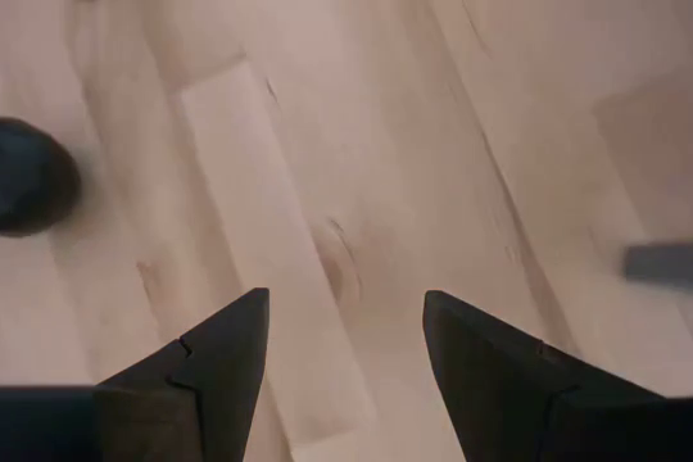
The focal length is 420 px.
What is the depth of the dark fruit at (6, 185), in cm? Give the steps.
Actual size ≈ 5.4 cm
Opposite edges: (6, 117), (6, 235)
Size in pixels = 235 - 117 = 118 px
Depth = focal length * actual size / size in pixels = 420 * 5.4 / 118 = 19.2 cm
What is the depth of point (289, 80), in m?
0.21
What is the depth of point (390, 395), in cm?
19.1
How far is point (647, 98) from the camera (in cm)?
17.8
